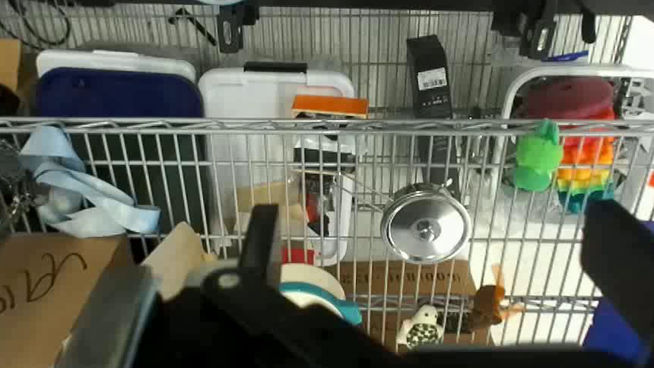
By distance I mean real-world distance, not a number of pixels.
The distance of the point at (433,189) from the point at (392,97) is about 75 cm.
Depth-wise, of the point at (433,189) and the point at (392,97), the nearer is the point at (433,189).
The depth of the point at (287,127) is 65 cm.
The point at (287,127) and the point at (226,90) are 45 cm apart.
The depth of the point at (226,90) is 106 cm.
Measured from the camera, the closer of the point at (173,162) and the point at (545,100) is the point at (173,162).
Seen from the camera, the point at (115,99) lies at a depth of 102 cm.
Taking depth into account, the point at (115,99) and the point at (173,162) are 44 cm apart.
